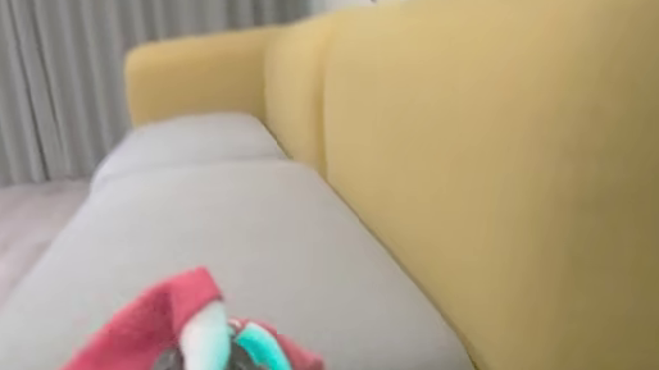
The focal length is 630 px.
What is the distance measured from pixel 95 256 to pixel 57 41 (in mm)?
2826

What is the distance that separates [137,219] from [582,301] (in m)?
0.71

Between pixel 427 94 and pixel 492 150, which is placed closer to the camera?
pixel 492 150

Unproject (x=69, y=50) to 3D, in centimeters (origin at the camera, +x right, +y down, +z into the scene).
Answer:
(-136.4, -72.3, 334.1)

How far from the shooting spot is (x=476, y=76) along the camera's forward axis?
71.0cm

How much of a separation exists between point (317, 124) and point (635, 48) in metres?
1.14

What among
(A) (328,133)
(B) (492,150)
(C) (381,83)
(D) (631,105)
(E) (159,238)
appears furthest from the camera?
(A) (328,133)

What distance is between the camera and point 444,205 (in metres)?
0.78

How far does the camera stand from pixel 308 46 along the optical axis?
1.72 m

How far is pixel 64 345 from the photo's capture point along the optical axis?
0.60 meters

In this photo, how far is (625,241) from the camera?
559 mm

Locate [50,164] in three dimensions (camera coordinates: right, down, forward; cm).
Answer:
(-154.5, -13.9, 341.2)

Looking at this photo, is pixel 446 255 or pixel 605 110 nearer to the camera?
pixel 605 110

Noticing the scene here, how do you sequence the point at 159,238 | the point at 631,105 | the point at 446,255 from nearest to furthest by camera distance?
the point at 631,105 → the point at 446,255 → the point at 159,238

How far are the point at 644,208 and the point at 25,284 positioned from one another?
0.71 metres

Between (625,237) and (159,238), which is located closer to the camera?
(625,237)

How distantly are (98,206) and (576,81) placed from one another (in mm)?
936

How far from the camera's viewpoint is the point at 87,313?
26.31 inches

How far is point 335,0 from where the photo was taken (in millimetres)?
2848

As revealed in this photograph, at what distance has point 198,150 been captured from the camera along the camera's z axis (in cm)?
182.4

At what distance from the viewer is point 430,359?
2.097 feet

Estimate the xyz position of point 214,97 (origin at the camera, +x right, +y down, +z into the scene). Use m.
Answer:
(-0.479, -0.361, 2.715)

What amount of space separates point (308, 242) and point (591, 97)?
43.9cm
